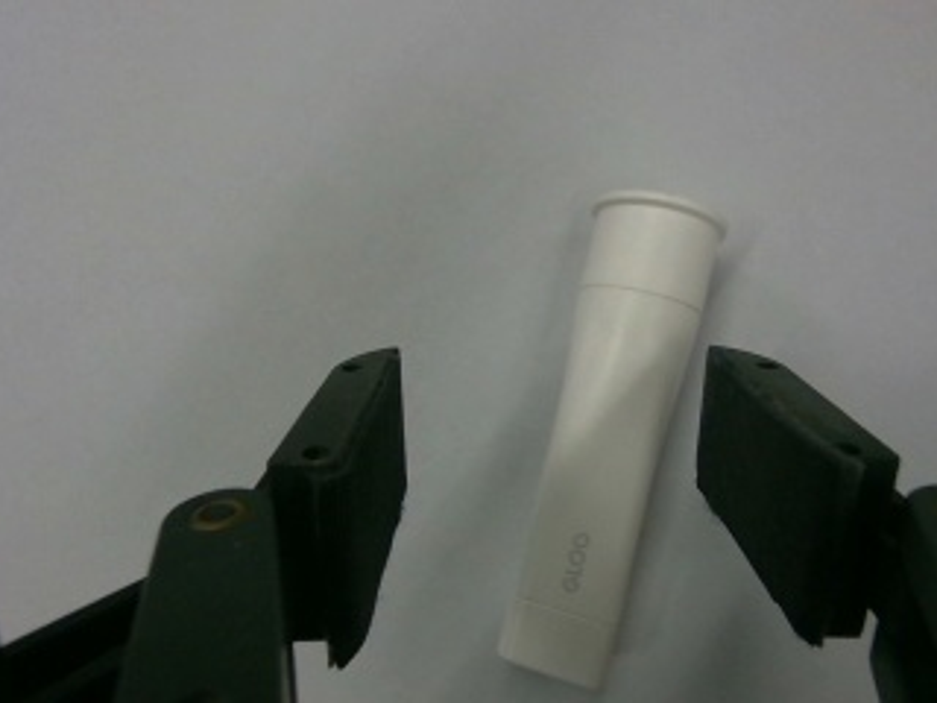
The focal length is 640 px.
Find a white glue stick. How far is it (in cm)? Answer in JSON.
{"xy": [616, 440], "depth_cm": 12.1}
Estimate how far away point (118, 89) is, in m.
0.183
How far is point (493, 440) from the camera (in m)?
0.143
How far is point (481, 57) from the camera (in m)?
0.160
